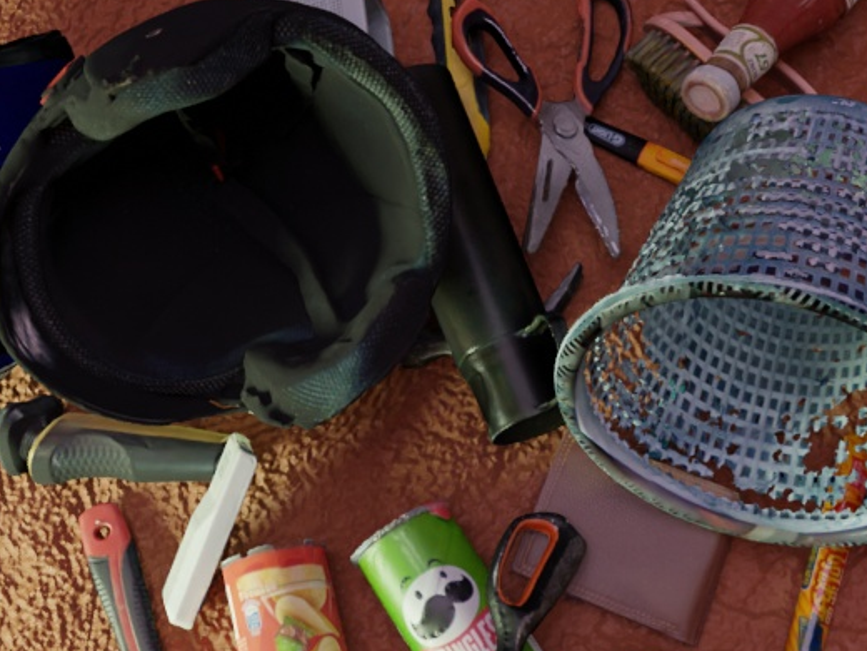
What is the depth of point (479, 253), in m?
0.925
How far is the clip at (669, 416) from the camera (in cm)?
96.8
